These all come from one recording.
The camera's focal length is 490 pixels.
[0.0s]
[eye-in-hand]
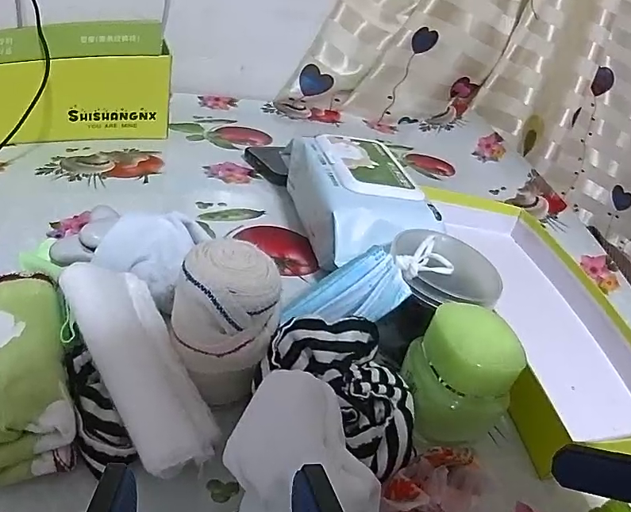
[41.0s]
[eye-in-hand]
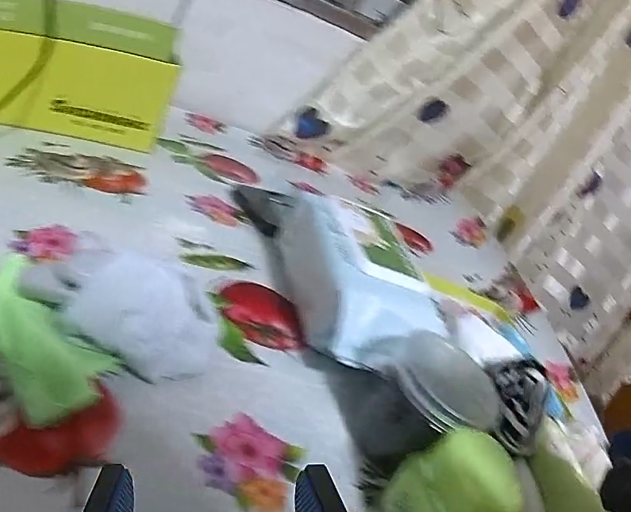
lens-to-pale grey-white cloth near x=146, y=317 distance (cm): 21.1
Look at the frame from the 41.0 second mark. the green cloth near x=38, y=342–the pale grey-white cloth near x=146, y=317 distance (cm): 5.2
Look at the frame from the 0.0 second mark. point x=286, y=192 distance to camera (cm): 44.3
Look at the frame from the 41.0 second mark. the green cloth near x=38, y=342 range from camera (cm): 17.4
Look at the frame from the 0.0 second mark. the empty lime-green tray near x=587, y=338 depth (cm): 37.1
